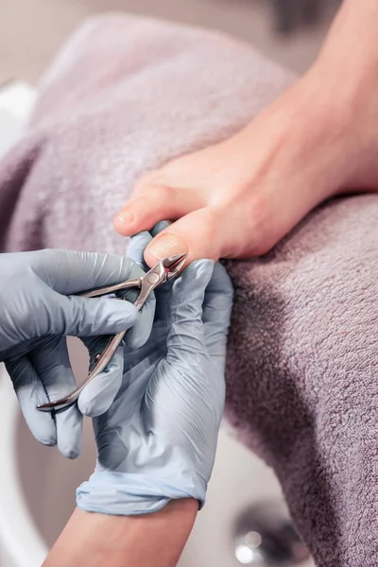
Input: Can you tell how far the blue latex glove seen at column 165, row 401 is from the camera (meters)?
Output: ~0.525 metres
